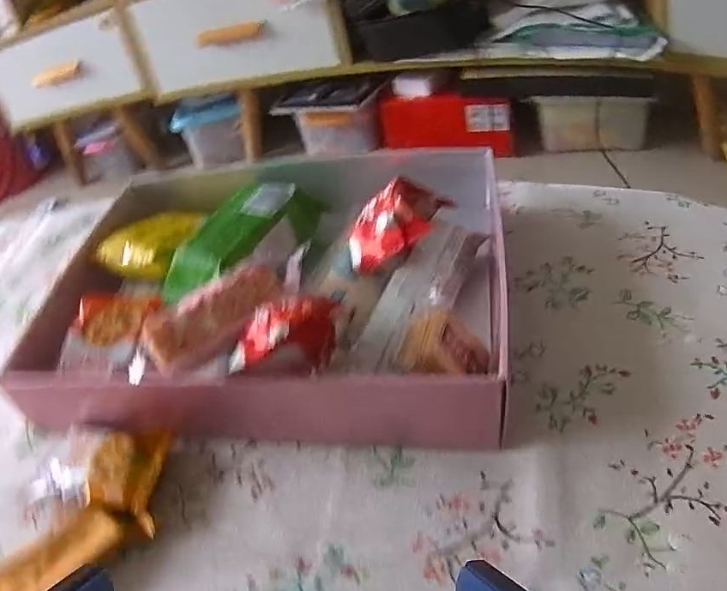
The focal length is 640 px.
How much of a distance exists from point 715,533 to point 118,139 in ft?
4.418

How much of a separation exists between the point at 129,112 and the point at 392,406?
1.186 metres

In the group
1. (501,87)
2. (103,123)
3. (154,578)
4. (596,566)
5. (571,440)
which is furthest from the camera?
(103,123)

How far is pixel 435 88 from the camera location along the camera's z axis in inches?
43.15

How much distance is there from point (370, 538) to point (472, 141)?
38.20 inches

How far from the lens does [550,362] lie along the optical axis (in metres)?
0.309

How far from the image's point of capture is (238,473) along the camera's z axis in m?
0.283

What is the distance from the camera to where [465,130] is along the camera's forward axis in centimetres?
110.9

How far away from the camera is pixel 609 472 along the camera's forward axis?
0.255 m

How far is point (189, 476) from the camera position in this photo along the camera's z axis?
0.286 meters

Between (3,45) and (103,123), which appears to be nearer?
(3,45)

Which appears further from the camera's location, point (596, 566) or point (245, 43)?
point (245, 43)

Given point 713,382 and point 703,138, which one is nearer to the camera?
point 713,382

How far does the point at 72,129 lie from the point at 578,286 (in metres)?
1.283

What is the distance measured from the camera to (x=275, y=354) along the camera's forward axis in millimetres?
263

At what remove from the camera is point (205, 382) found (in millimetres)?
270

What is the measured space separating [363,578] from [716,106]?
1130mm

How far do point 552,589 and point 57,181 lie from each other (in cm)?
151.4

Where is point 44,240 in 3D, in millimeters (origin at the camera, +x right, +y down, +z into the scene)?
(-266, -55, 495)

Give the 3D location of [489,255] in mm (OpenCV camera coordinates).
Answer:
(76, -26, 380)

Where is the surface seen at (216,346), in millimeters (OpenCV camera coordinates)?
(-69, 24, 298)

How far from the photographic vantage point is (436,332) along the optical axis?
27.6cm

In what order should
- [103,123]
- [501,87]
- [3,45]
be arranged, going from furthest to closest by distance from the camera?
[103,123], [3,45], [501,87]
